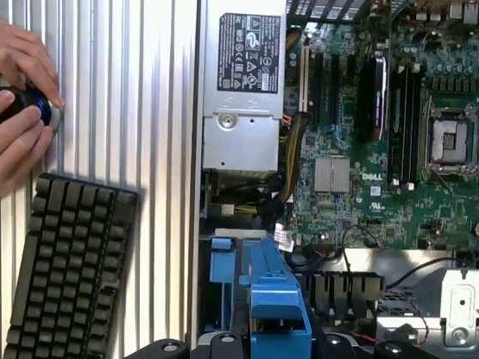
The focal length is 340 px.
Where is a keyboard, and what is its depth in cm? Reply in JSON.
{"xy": [58, 286], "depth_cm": 42.1}
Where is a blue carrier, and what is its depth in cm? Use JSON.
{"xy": [279, 331], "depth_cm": 11.5}
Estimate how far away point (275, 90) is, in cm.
28.3
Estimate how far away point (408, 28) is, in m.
0.431
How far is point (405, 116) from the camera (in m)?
0.415
